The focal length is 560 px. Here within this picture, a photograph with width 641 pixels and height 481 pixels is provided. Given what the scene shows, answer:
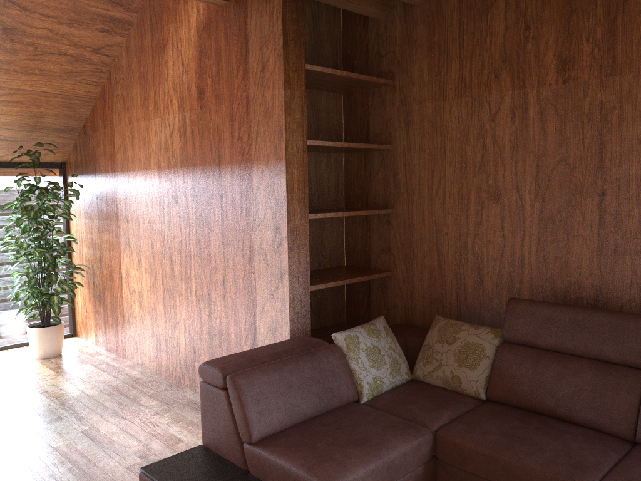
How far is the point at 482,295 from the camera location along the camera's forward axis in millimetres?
2966

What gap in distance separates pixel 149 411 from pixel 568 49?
2.95m

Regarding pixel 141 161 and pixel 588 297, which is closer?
pixel 588 297

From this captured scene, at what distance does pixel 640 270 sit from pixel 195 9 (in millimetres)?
2699

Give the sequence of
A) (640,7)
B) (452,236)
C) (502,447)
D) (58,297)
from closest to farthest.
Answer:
(502,447) → (640,7) → (452,236) → (58,297)

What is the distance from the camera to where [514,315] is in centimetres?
259

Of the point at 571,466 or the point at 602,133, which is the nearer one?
the point at 571,466

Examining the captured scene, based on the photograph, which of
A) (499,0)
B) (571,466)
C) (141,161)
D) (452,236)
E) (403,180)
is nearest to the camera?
(571,466)

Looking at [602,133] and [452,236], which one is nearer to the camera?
[602,133]

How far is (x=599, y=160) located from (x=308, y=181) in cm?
163

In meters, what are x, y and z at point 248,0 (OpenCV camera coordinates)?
(-0.41, -1.25, 2.84)

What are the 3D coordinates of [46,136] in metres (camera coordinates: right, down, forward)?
(-2.28, -0.86, 4.46)

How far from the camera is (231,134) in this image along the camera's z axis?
3049 mm

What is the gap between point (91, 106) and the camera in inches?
171

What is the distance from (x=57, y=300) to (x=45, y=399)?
952 mm

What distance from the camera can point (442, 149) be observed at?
3.07 metres

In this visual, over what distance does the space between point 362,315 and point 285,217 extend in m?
1.12

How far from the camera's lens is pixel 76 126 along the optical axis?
14.7 ft

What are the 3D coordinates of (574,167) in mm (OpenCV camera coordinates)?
(1133, -352, 2569)

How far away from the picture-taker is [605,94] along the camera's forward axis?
2447 millimetres

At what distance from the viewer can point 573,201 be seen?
2584mm

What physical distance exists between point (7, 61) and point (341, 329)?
9.15ft

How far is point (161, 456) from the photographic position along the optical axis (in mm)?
2717
